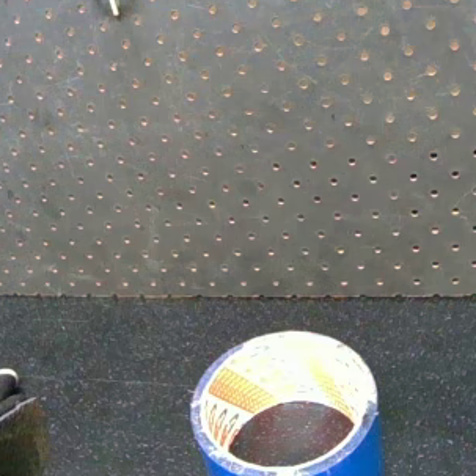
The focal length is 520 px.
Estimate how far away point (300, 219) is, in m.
0.363
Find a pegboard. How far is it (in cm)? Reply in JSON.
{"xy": [446, 128], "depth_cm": 31.1}
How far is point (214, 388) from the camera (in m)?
0.257
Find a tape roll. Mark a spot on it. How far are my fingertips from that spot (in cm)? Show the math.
Where the fingertips would meet: pixel (283, 403), depth ≈ 9.9 cm
Tape roll: pixel (286, 388), depth ≈ 29.7 cm
Ahead = object depth - fingertip depth = 29.7 - 9.9 = 19.8 cm
Right of the fingertips ≈ 0.3 cm
Down from the fingertips ≈ 5.2 cm
Distance = sqrt(ahead^2 + right^2 + down^2) = sqrt(19.8^2 + 0.3^2 + 5.2^2) = 20.5 cm
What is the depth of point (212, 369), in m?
0.260
